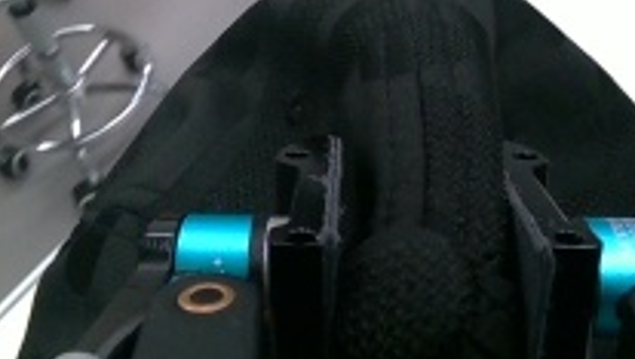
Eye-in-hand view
In three-dimensional space, how far apart are point (x=602, y=59) and point (x=170, y=50)?

It's about 1.18 metres.

Which has the larger depth value, point (x=602, y=59) or point (x=10, y=87)?

Looks like point (x=10, y=87).

Which of point (x=170, y=50) and point (x=56, y=87) is at the front, depth-wise?

point (x=56, y=87)

